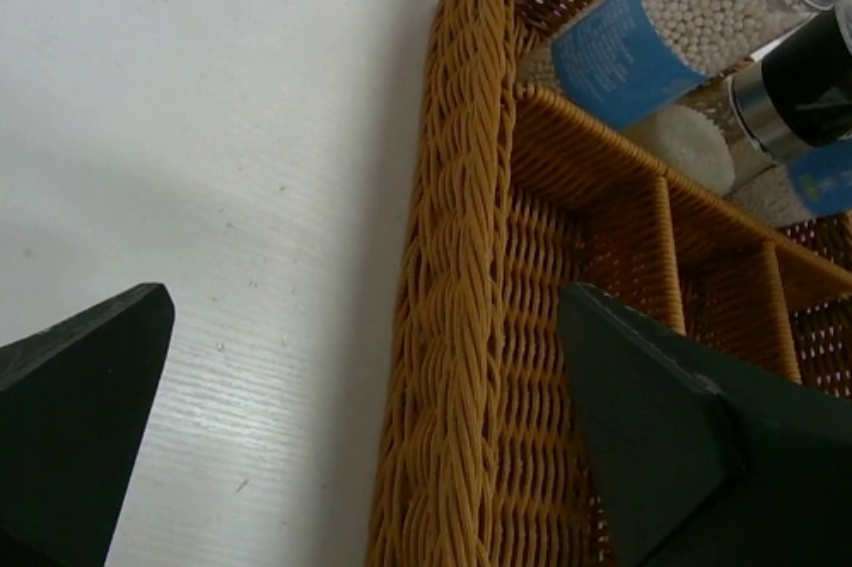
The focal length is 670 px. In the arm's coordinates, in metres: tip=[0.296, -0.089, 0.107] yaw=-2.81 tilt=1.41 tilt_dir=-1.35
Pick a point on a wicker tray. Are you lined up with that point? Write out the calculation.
Wicker tray: pixel (535, 198)
Going straight down, the gripper lands at: (212, 391)
Gap right in the picture ≈ 0.144 m
Gap up in the picture ≈ 0.111 m
Picture right, in the arm's axes = (cos(yaw), sin(yaw)) = (cos(-2.81), sin(-2.81)) = (-0.946, -0.326)
Picture up, in the arm's axes = (-sin(yaw), cos(yaw)) = (0.326, -0.946)
Move = gap right × picture right + gap up × picture up = 0.144 × (-0.946, -0.326) + 0.111 × (0.326, -0.946) = (-0.100, -0.152) m
Target = tip + move = (0.296, -0.089) + (-0.100, -0.152) = (0.196, -0.241) m
Distance to move = √((-0.100)² + (-0.152)²) = 0.182 m
Lined up (within 0.02 m)? 0.182 ≥ 0.02, so no
